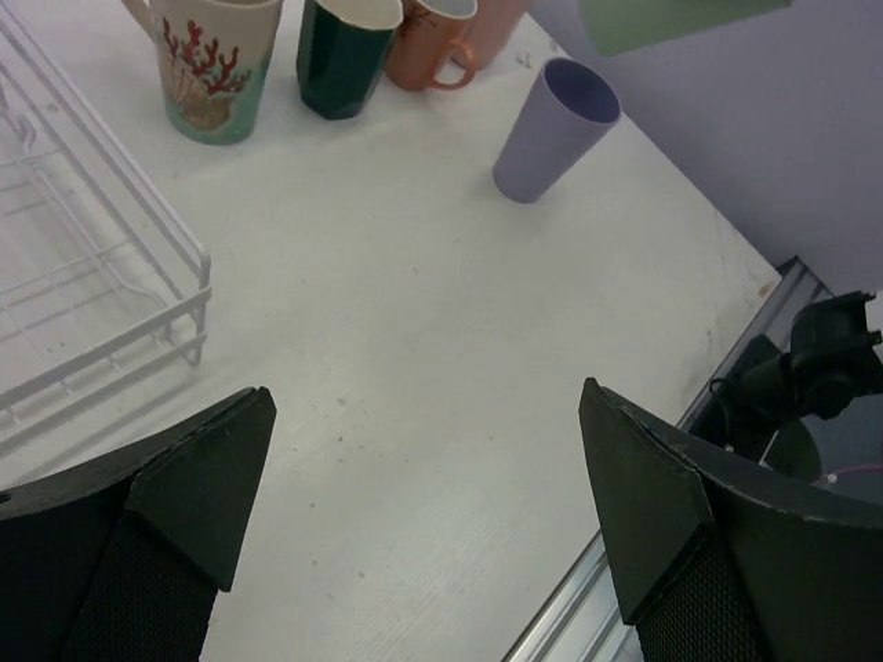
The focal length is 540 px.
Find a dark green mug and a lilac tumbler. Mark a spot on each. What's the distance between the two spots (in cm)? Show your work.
Dark green mug: pixel (348, 35), depth ≈ 44.2 cm
Lilac tumbler: pixel (553, 104), depth ≈ 47.3 cm
Gap in the image plane ≈ 18.2 cm
Depth gap = 47.3 - 44.2 = 3.1 cm
Straight-line distance = √(gap in the image plane² + depth gap²) = √(18.2² + 3.1²) = 18.5 cm
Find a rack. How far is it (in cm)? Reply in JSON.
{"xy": [105, 290], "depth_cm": 37.3}
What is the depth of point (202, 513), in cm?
11.0
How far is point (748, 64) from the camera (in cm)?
67.6
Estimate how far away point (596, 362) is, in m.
0.52
